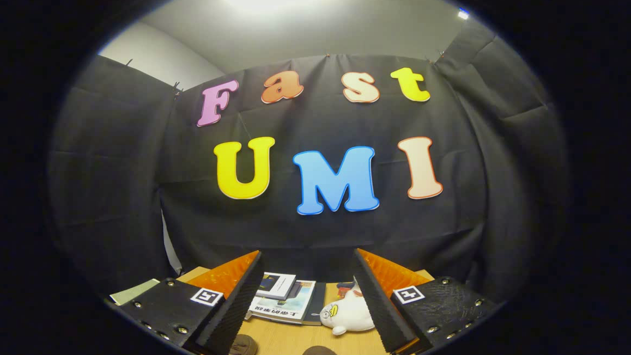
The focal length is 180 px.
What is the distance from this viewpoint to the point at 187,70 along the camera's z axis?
5.466ft

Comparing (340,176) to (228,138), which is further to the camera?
(228,138)

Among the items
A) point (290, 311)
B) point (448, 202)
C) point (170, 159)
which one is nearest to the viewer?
point (290, 311)

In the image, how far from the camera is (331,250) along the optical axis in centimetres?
71.4

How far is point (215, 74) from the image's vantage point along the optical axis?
7.440 ft

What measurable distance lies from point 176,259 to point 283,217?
39.92 inches

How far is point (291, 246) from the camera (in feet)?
2.44

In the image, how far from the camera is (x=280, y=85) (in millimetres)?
902

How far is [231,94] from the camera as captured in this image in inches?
37.83

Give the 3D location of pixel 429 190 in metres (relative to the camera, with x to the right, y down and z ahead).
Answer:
(0.507, 0.061, 0.678)

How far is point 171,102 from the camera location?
3.516 feet

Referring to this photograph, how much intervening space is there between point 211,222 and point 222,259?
23.9 cm

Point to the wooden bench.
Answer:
(288, 344)

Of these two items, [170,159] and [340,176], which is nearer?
[340,176]

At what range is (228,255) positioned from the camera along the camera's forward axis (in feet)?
2.54

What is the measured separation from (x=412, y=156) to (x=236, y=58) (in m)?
3.31

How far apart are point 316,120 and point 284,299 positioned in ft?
2.84

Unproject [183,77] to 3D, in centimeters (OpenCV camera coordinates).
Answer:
(-184.9, -168.0, 161.1)

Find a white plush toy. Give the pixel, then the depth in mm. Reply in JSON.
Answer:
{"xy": [347, 314], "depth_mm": 324}
